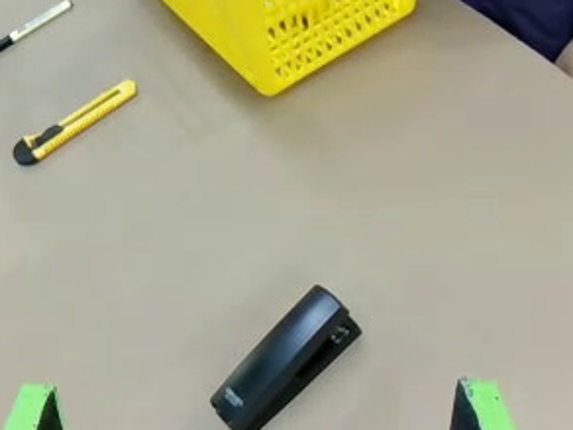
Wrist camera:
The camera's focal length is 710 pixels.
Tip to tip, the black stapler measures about 11 centimeters.
